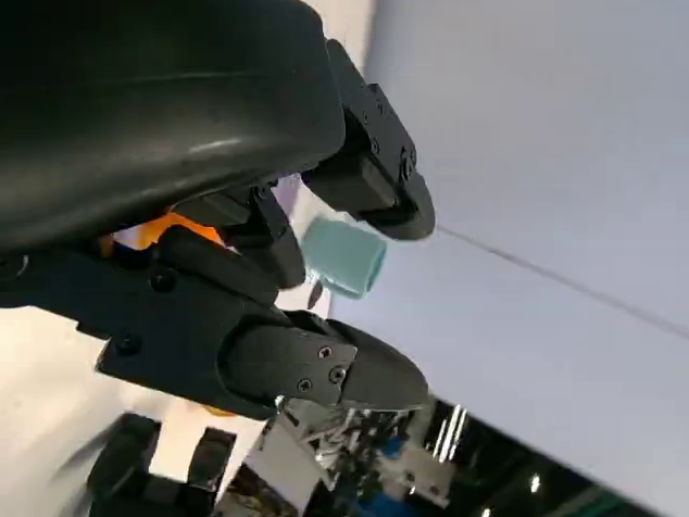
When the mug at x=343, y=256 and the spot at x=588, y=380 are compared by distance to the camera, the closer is the mug at x=343, y=256.
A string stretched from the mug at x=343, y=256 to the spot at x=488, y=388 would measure 40.4 cm.
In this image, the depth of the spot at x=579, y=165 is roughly 47.1 cm.
